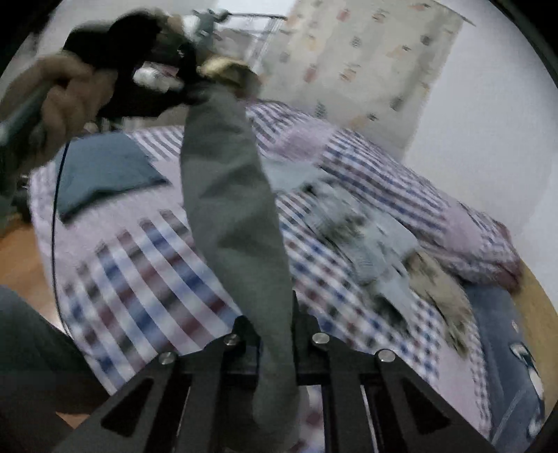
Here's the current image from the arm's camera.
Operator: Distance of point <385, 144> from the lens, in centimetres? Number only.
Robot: 105.8
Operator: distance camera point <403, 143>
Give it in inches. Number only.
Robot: 39.5
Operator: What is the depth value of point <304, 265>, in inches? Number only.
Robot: 16.1
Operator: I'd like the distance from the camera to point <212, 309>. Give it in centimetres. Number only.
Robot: 25.8
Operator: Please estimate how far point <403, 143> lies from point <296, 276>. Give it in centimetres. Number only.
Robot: 114.1
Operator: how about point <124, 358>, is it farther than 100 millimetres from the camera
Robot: Yes
